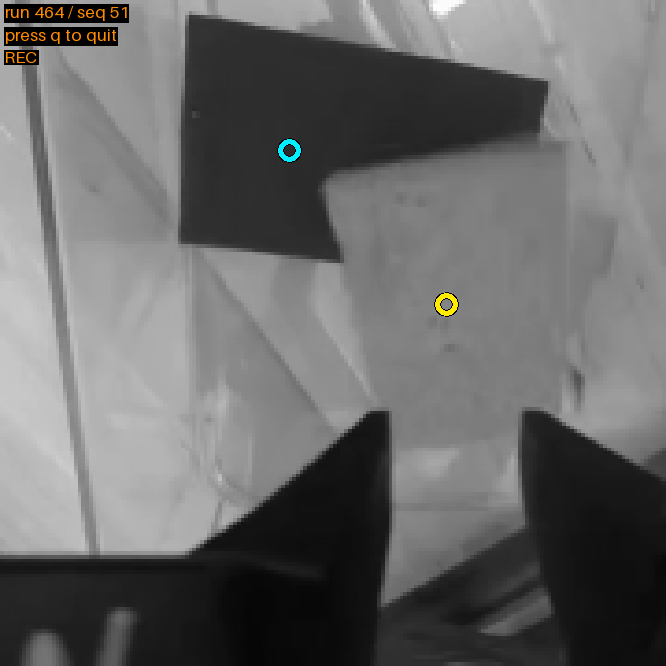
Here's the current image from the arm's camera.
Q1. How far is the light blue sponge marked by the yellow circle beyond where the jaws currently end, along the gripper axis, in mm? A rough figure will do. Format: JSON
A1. {"estimate_mm": 74}

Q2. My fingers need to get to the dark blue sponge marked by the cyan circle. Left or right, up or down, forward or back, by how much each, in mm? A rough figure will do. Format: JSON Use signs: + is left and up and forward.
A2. {"left_mm": 45, "up_mm": 47, "forward_mm": 88}

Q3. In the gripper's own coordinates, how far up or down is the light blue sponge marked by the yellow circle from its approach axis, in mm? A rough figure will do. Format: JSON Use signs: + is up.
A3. {"up_mm": 4}

